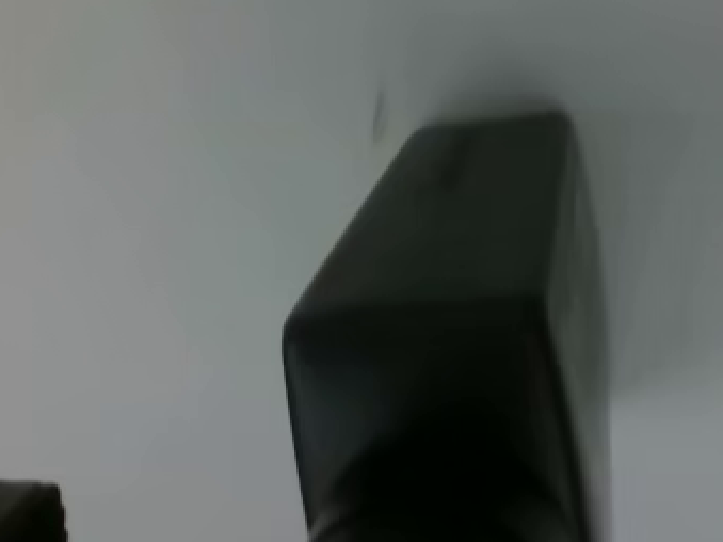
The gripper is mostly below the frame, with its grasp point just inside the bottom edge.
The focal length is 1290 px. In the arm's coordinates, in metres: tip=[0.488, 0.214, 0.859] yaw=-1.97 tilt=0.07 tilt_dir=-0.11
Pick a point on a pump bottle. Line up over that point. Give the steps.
Pump bottle: at (453, 365)
Going straight down, the gripper lands at: (488, 398)
Offset right in the image ≈ -0.005 m
Offset up in the image ≈ 0.003 m
Image right, in the arm's axes = (cos(yaw), sin(yaw)) = (cos(-1.97), sin(-1.97)) = (-0.389, -0.921)
Image up, in the arm's axes = (-sin(yaw), cos(yaw)) = (0.921, -0.389)
Move = offset right × image right + offset up × image up = -0.005 × (-0.389, -0.921) + 0.003 × (0.921, -0.389) = (0.005, 0.003) m
Target = tip + move = (0.488, 0.214) + (0.005, 0.003) = (0.493, 0.217) m
Length of the move = √(0.005² + 0.003²) = 0.006 m
Lined up before the move (within 0.02 m)? 0.006 < 0.02, so yes
